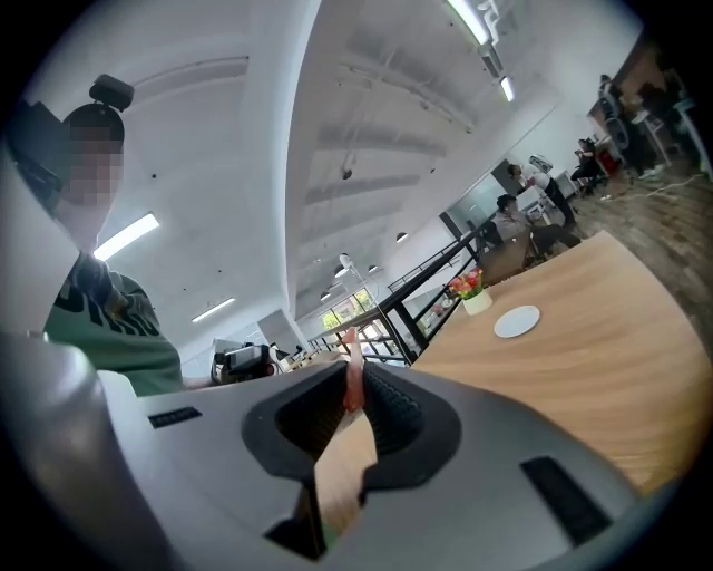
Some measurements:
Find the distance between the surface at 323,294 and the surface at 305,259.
211.1 cm
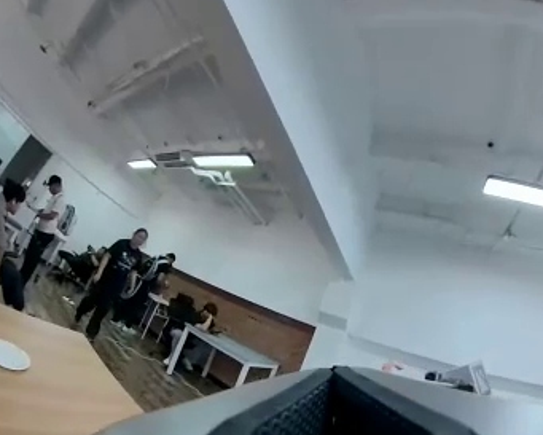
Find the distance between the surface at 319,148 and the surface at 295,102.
41.6 cm
